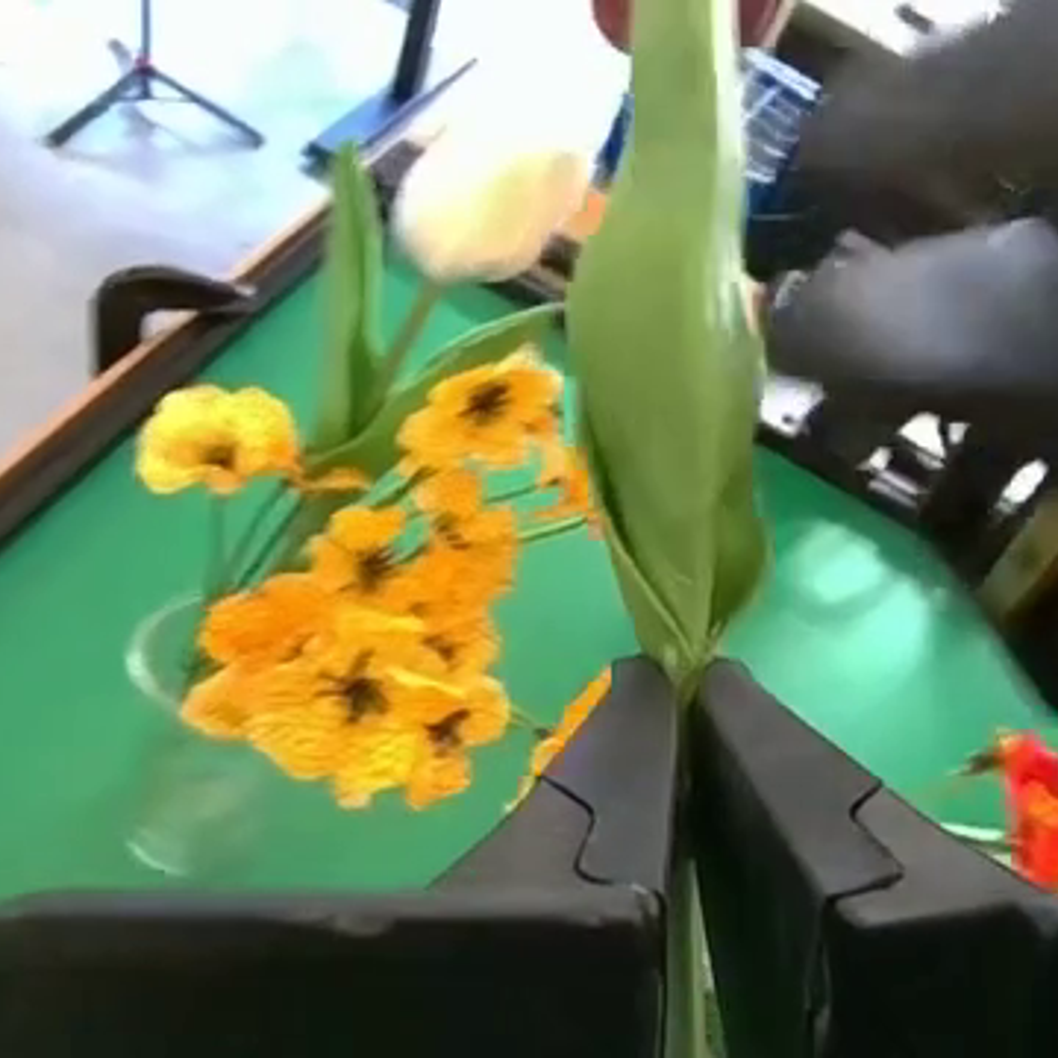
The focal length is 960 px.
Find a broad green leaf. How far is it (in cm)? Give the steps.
Position in the image: (662, 383)
Edge pixels: (568, 352), (758, 335)
Span in pixels = √((758 − 568)² + (352 − 335)²) = 191 px
Real span ≈ 2.2 cm
Depth = focal length × real span ÷ span in pixels = 960 × 2.2 ÷ 191 = 11.1 cm
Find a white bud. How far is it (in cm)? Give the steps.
Position in the image: (504, 204)
Edge pixels: (453, 115), (583, 200)
Span in pixels = √((583 − 453)² + (200 − 115)²) = 155 px
Real span ≈ 3.0 cm
Depth = focal length × real span ÷ span in pixels = 960 × 3.0 ÷ 155 = 18.6 cm
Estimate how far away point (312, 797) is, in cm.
42.6
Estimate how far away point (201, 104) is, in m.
2.072
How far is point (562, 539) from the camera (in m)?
0.561
